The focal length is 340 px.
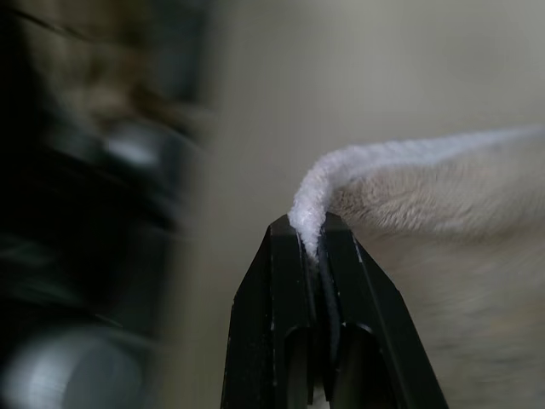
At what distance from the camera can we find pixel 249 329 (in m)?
0.06

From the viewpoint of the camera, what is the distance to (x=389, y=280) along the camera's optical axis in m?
0.07

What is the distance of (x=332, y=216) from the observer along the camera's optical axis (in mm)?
83

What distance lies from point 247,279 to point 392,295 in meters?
0.03

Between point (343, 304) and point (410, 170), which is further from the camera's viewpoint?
point (410, 170)

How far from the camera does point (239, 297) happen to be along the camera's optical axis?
6.5cm

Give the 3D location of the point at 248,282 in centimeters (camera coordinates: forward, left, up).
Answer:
(6.8, 0.4, -1.6)

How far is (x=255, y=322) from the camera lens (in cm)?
6.1

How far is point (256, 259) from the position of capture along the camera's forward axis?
7.3cm

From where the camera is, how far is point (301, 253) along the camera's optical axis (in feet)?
0.24

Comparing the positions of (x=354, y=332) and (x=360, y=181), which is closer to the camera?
(x=354, y=332)

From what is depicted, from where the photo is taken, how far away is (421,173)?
0.322ft

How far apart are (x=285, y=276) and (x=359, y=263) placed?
0.01 meters

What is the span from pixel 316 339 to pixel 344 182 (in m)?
0.04

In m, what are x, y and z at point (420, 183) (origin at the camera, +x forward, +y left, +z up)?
(0.097, -0.044, 0.006)

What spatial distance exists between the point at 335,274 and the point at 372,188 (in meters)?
0.04

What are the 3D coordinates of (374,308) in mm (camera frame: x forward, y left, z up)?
(61, -19, -19)

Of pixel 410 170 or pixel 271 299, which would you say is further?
pixel 410 170

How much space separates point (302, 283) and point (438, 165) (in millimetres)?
63

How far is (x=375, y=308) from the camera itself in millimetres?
61
